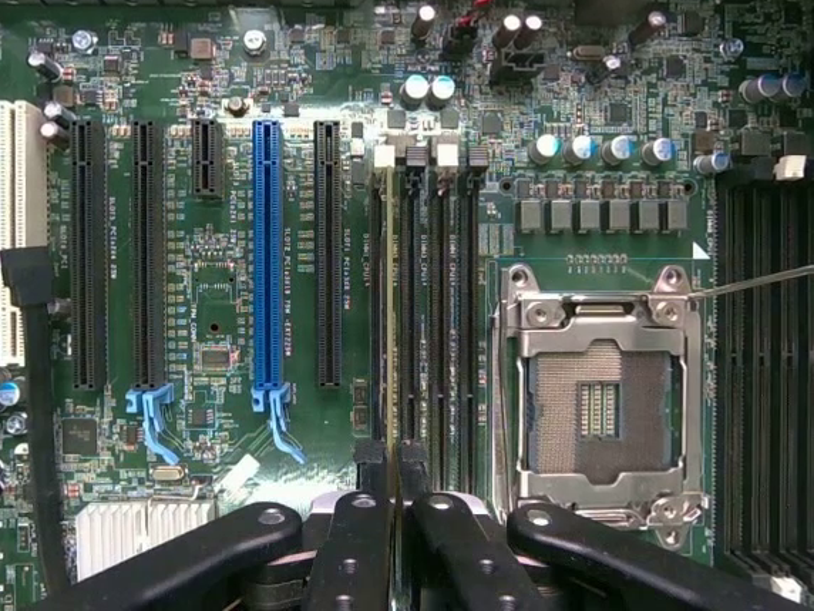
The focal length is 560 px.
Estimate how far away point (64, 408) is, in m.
0.193
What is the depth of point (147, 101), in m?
0.194
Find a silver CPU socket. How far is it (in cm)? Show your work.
Pixel: (604, 406)
Edge pixels: (499, 408), (700, 404)
Apparent size = √((700 - 499)² + (408 - 404)²) = 201 px
Real size ≈ 7.3 cm
Distance = focal length · real size / apparent size = 560 · 7.3 / 201 = 20.3 cm
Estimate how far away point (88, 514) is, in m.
0.186
